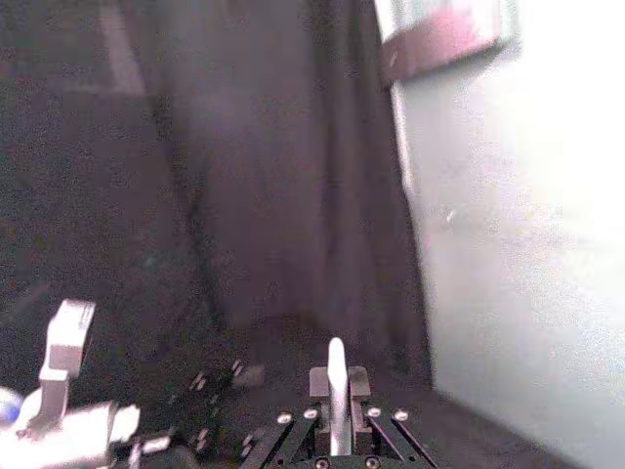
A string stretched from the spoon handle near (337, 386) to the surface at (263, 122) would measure 717 mm.
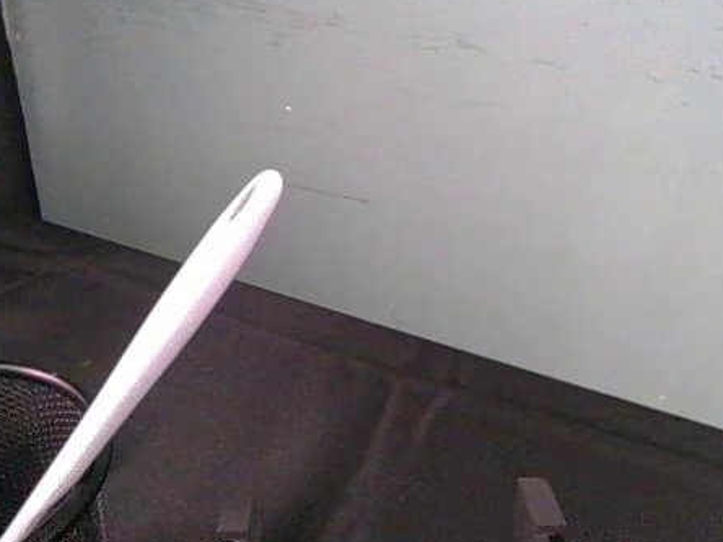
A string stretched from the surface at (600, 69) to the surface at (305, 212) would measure 364 mm.
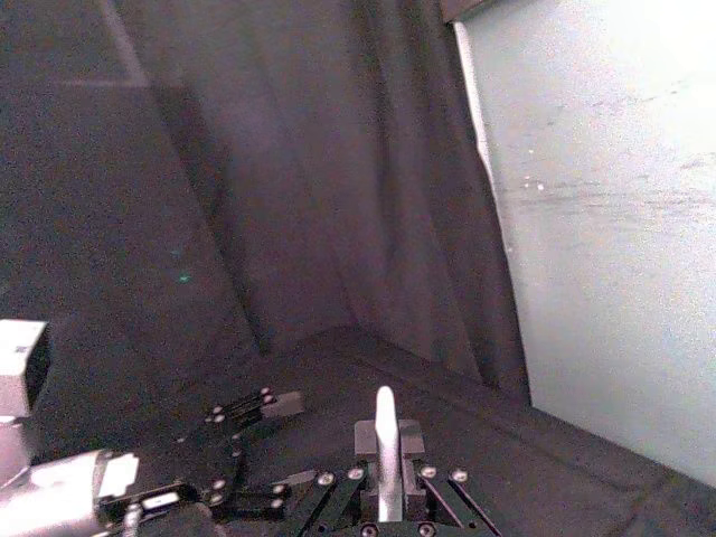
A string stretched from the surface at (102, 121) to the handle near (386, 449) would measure 674 mm.
